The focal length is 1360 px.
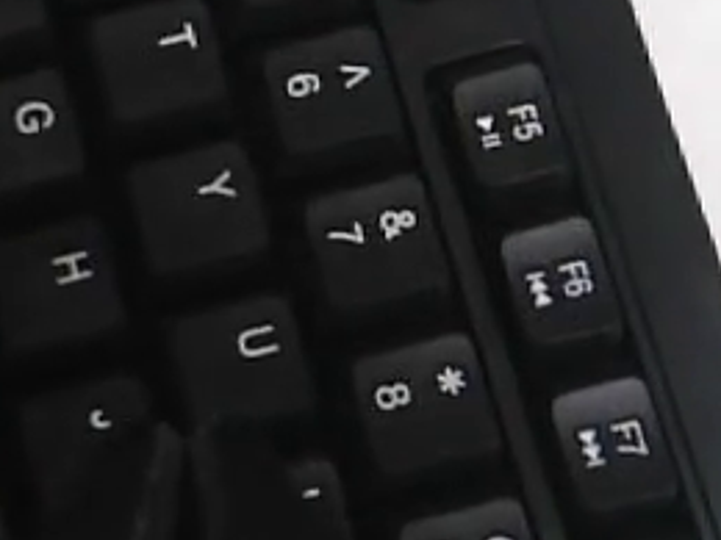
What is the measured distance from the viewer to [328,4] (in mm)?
166

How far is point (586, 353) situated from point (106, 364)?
5.5cm

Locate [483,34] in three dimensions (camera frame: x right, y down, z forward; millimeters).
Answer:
(15, -29, 169)

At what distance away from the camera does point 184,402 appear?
15.6 cm

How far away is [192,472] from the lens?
0.103 metres

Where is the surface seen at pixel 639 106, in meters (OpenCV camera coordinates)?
(0.033, -0.020, 0.169)

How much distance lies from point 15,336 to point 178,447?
0.177ft

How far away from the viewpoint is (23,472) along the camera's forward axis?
154mm

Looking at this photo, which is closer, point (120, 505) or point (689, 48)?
point (120, 505)

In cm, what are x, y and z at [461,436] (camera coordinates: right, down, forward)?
(1.1, 1.9, 15.8)

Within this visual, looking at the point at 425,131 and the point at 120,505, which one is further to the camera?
the point at 425,131

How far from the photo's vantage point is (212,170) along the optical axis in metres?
0.160

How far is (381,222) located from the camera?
161 mm

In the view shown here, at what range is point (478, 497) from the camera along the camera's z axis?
0.158 m

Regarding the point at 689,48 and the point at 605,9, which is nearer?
the point at 605,9

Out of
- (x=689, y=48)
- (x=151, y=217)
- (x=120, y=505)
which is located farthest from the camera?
(x=689, y=48)

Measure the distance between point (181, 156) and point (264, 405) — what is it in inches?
1.21

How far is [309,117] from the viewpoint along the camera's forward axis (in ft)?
0.531

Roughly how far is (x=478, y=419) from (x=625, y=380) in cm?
1.7

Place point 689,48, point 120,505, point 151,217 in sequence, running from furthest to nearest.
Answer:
point 689,48 → point 151,217 → point 120,505

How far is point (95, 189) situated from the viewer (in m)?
0.160

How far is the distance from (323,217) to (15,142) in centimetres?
3.8
